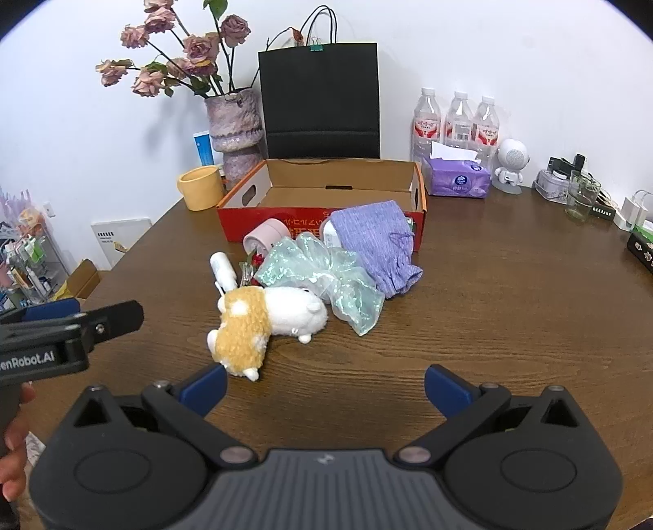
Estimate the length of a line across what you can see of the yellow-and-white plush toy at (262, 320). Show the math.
Real size ≈ 12.4 cm
Opposite edges: (213, 357), (305, 289)
Size in pixels = √((305 − 213)² + (357 − 289)²) = 114 px
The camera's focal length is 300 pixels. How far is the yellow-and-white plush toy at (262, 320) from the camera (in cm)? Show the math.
Depth = focal length × real size / size in pixels = 300 × 12.4 / 114 = 32.6 cm
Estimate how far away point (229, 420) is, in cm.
27.5
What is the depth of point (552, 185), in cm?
57.7
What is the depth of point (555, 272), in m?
0.41
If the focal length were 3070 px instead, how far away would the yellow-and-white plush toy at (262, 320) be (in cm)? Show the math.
Depth = focal length × real size / size in pixels = 3070 × 12.4 / 114 = 333.9 cm
